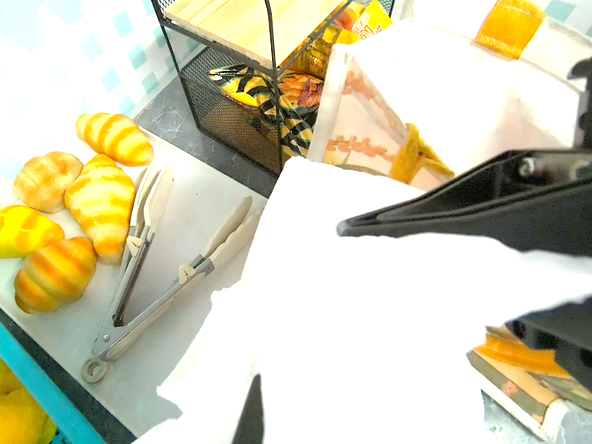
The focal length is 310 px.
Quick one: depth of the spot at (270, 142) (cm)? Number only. 38.4
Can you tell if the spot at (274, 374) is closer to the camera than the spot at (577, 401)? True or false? True
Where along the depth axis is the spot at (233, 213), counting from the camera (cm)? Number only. 36.8
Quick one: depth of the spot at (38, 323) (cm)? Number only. 33.0
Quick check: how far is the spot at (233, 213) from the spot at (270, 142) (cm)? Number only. 9.4
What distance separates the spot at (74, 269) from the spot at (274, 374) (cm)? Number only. 35.6
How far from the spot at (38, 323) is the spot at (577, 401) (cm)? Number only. 52.5
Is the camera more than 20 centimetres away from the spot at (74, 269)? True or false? True
